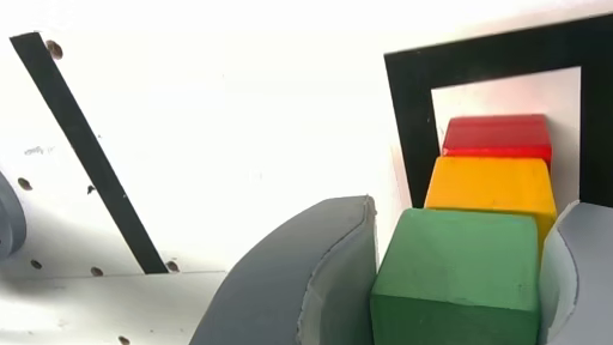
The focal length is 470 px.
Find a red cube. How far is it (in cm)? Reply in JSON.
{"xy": [498, 137], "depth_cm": 18.1}
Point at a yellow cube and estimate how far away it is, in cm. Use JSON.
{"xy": [491, 187], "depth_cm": 15.4}
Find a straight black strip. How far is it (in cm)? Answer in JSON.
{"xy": [85, 147], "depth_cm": 26.4}
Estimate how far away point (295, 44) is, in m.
0.207
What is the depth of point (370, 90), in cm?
21.1
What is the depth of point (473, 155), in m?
0.175
